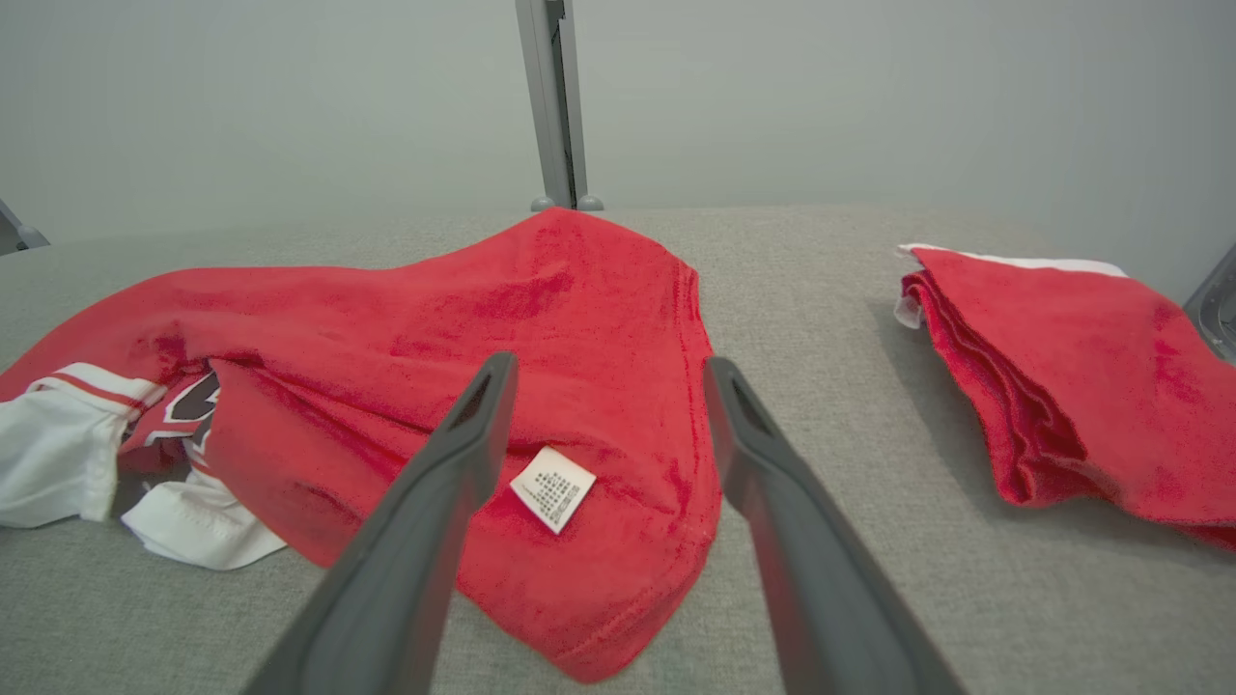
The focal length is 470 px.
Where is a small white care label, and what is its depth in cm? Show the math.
Location: (553, 486)
Edge pixels: (529, 463), (577, 507)
Size in pixels = √((577 - 529)² + (507 - 463)²) = 65 px
Physical size ≈ 2.5 cm
Depth = focal length · physical size / size in pixels = 470 · 2.5 / 65 = 18.1 cm
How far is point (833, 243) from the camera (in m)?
0.345
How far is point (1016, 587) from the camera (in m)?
0.165
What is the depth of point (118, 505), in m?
0.196
